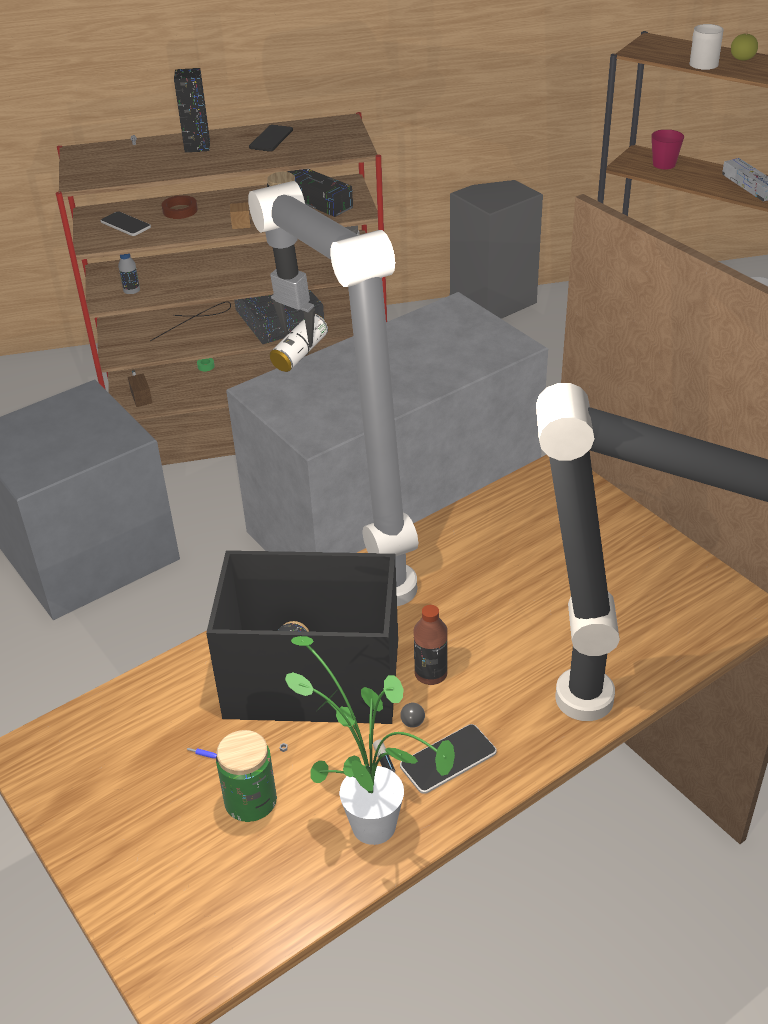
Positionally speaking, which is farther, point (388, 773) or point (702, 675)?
point (702, 675)

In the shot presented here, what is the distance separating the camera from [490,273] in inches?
169.29

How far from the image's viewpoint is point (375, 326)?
6.510 feet

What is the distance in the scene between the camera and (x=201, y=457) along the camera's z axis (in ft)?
12.732

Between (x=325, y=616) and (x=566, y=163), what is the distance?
2.682 meters

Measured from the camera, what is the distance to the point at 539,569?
2.385 m

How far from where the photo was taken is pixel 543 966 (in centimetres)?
253.7

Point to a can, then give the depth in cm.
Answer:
(297, 344), 236.0 cm

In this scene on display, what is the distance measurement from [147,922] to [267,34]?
2942 mm

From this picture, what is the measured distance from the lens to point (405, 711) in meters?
2.074

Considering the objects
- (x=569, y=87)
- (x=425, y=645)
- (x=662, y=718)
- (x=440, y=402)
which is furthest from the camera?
(x=569, y=87)

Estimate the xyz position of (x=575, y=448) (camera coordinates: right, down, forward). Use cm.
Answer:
(27.2, -9.0, 171.3)

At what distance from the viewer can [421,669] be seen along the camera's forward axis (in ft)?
7.048

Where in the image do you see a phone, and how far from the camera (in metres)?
(465, 759), 2.030 metres

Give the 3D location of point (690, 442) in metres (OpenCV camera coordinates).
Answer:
(0.439, -0.099, 1.725)

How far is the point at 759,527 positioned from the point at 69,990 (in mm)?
1699

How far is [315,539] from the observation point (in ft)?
10.490

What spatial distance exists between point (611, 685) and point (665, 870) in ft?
2.657

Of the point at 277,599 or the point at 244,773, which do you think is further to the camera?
the point at 277,599
